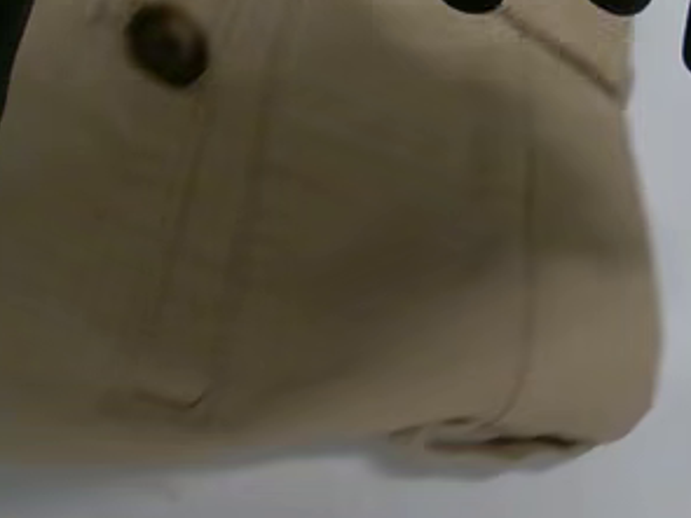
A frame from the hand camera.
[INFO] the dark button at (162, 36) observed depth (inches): 7.2
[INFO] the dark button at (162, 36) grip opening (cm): 1.6
